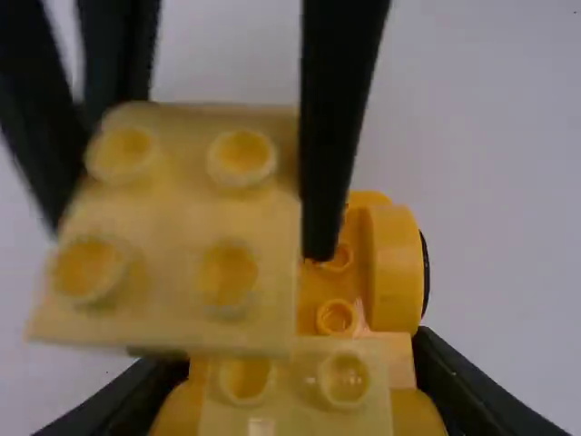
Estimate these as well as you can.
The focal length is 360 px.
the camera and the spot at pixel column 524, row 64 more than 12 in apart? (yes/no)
no

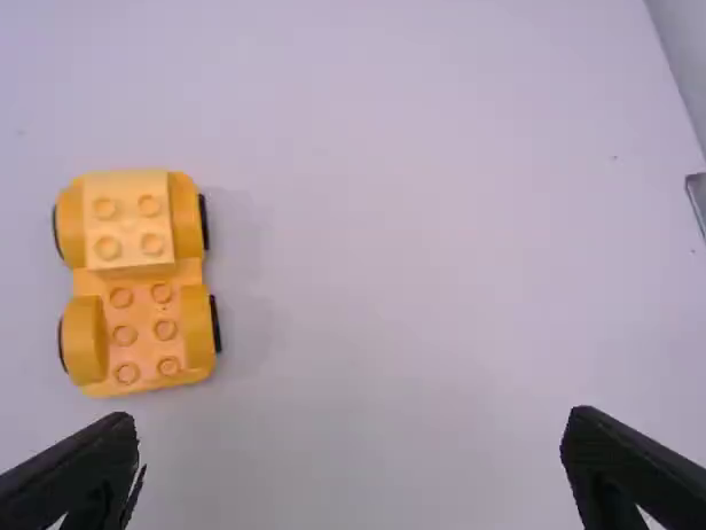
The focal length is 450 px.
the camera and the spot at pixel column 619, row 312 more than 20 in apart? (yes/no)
no

